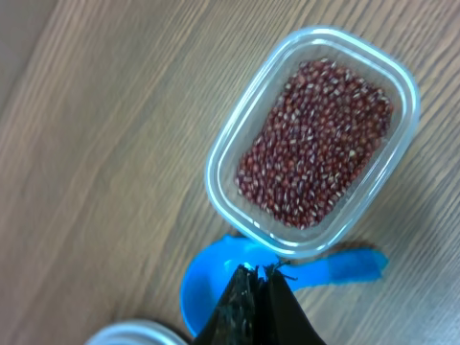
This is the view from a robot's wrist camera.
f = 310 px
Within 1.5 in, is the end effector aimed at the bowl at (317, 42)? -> No
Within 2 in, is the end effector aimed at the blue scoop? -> No
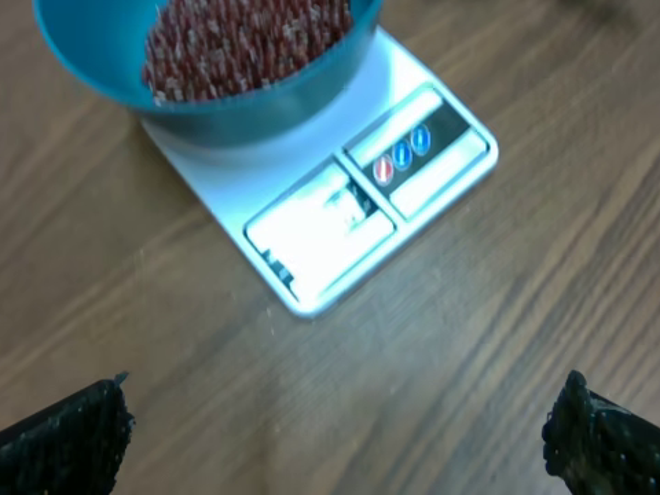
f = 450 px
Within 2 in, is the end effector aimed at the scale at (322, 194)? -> Yes
